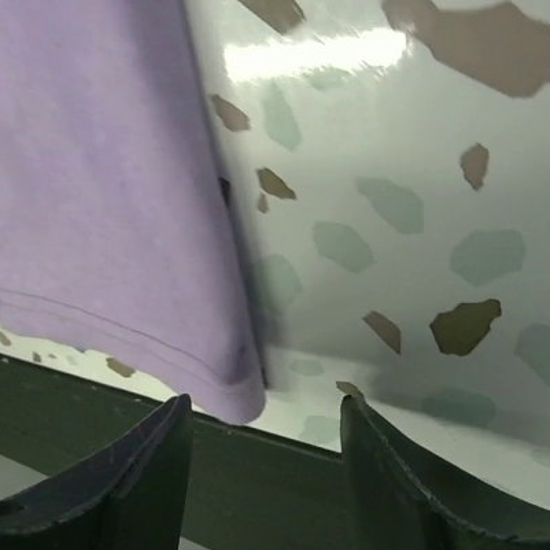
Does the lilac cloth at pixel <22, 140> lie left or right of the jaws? left
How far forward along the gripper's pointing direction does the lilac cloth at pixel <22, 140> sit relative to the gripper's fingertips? around 2.4 in
